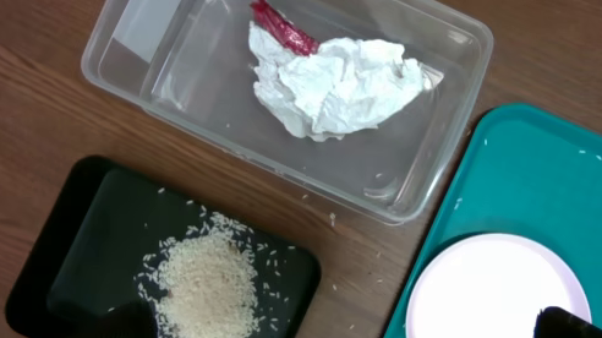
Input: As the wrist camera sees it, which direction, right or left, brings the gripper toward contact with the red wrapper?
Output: left
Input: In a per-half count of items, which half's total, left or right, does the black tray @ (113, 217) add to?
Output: left
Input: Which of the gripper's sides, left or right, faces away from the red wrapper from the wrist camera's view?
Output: right
